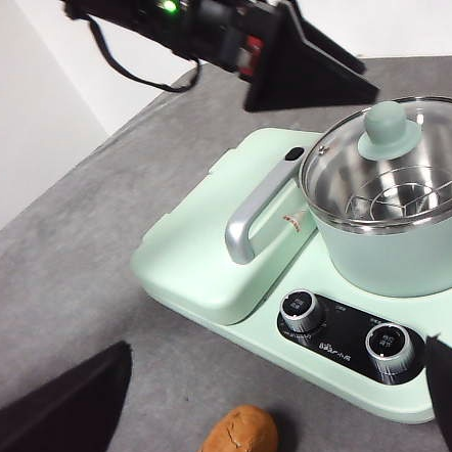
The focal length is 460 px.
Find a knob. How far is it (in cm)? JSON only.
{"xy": [388, 343], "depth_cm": 34.3}
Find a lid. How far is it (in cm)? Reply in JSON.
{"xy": [406, 163], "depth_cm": 37.7}
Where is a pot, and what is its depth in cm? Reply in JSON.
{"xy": [426, 230], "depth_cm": 32.9}
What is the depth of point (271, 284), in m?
0.437
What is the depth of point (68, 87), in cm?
139.3
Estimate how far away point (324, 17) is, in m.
0.804
